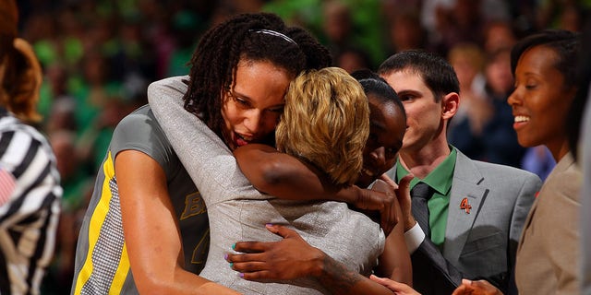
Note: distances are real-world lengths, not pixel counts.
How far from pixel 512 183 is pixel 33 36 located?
13776 millimetres

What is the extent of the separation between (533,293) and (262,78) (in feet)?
3.37

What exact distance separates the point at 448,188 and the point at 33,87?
6.04 ft

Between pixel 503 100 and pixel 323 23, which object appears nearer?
pixel 503 100

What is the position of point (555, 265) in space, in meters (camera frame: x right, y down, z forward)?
(0.66, 0.30, 4.52)

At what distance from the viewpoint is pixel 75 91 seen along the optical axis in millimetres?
18234

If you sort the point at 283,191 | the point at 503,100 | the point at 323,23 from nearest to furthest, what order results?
the point at 283,191
the point at 503,100
the point at 323,23

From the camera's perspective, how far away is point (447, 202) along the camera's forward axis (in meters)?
7.07

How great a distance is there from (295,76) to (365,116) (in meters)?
0.38

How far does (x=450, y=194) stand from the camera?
7086 millimetres

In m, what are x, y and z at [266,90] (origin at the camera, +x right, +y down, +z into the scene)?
(-0.09, -0.17, 5.28)

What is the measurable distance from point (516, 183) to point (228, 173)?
232 cm

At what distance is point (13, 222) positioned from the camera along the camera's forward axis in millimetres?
5406

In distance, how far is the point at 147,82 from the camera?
17844mm

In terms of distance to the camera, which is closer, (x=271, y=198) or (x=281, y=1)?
(x=271, y=198)

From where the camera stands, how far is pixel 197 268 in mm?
5789

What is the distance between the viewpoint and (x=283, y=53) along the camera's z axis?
213 inches

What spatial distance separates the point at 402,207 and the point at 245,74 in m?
0.99

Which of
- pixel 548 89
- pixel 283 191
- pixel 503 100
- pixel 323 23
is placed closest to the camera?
pixel 283 191

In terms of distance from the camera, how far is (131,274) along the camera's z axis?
5586 millimetres

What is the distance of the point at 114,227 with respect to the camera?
5.61 meters

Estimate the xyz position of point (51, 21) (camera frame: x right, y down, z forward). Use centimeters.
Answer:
(-279, -144, 2039)

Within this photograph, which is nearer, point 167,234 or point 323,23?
point 167,234
